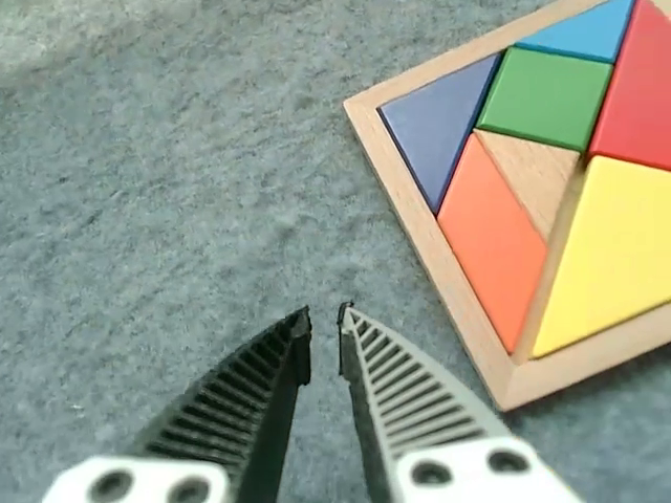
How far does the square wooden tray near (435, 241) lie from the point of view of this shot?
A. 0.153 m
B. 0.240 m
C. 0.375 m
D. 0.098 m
A.
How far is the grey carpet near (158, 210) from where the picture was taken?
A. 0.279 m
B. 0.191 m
B.
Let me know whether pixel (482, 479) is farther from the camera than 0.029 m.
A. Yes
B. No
A.
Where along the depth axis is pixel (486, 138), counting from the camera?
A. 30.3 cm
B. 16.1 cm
B.
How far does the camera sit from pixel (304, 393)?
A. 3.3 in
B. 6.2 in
B.
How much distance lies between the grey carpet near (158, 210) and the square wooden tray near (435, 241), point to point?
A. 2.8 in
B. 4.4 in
B.
